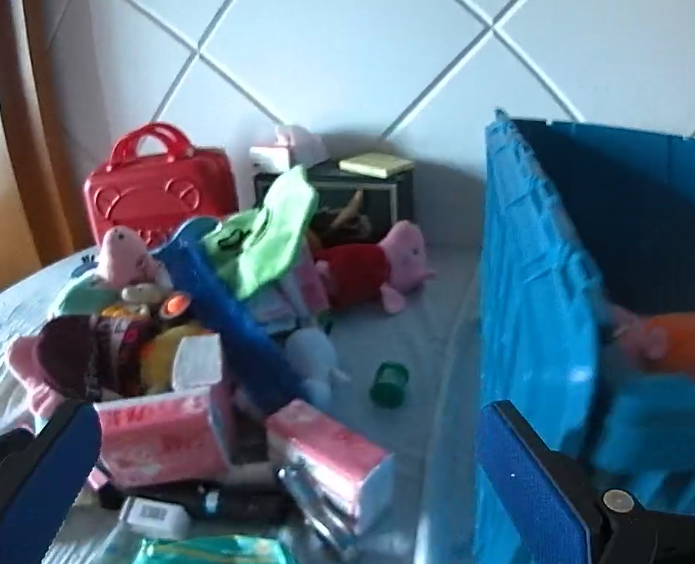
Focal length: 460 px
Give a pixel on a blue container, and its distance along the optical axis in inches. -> (x=668, y=357), 18.5 in
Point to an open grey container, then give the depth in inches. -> I can't answer that: there isn't an open grey container in the photo.
